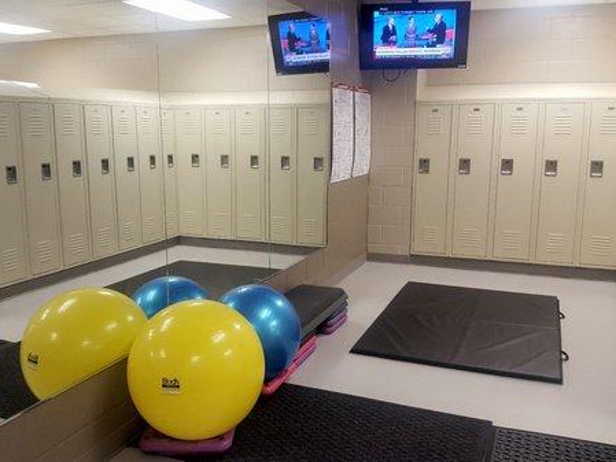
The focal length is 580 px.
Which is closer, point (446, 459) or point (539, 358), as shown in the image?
point (446, 459)

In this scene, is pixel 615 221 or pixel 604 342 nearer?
pixel 604 342

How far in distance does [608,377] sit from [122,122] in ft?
10.4

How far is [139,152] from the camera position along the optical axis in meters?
3.48

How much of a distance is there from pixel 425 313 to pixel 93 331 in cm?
276

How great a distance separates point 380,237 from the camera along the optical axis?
6259 millimetres

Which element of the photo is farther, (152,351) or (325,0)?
(325,0)

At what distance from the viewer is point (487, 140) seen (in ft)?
18.7

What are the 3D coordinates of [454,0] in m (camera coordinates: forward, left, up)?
(5.27, -1.33, 2.08)

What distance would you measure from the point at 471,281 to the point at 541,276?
788 millimetres

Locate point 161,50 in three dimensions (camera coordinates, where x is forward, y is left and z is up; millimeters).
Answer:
(3563, 899, 1109)

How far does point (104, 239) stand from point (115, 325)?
0.94m

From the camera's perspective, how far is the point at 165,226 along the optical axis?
3.70 m

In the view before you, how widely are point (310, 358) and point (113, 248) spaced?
1.37 m

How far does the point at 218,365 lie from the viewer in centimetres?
228

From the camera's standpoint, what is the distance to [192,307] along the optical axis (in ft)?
8.07

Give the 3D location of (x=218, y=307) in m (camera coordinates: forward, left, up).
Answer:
(2.52, 0.39, -0.33)

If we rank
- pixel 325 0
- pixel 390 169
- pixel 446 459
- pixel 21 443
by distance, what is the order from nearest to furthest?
pixel 21 443, pixel 446 459, pixel 325 0, pixel 390 169

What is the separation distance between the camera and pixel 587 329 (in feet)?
13.8

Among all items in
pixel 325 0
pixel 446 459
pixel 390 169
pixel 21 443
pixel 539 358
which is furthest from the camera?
pixel 390 169

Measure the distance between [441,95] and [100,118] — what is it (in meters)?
3.85

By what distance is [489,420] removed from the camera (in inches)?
115

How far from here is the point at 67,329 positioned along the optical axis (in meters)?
2.31
